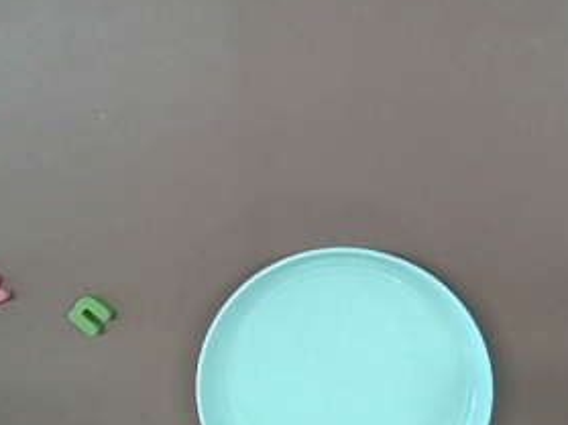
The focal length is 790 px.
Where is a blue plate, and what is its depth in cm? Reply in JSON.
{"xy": [347, 379], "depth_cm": 54.4}
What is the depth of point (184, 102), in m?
0.531
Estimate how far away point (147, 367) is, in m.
0.556
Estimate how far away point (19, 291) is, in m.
0.553
